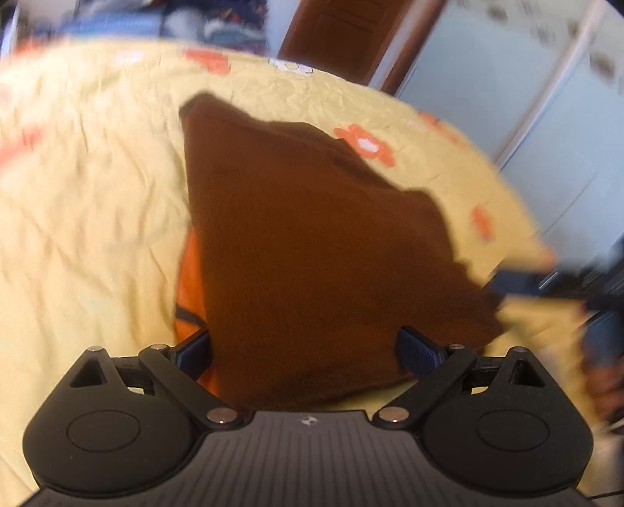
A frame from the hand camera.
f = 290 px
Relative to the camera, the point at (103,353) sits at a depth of 3.1 in.
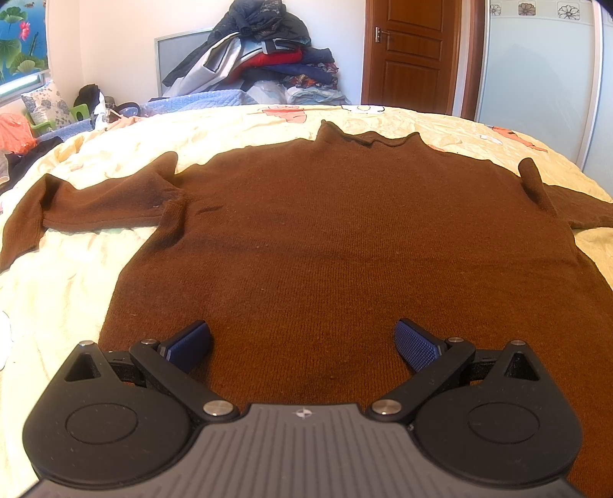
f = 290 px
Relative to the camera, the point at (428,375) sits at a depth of 2.7 in.
